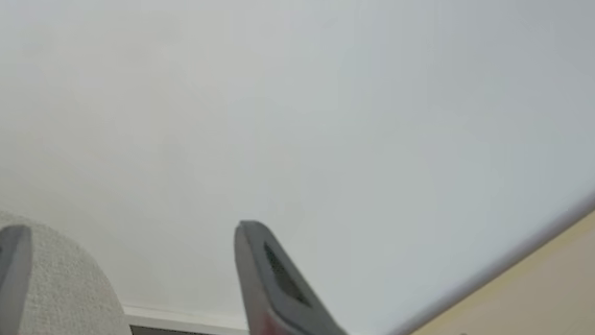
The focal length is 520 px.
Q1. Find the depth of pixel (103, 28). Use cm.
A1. 37.4 cm

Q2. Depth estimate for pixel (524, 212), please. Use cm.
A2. 77.5 cm

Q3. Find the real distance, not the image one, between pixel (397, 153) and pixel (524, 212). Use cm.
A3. 27.1 cm

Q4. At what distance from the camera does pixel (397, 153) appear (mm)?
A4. 597 mm

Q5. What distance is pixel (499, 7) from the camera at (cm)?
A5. 52.3 cm

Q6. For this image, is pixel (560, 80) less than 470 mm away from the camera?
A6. no

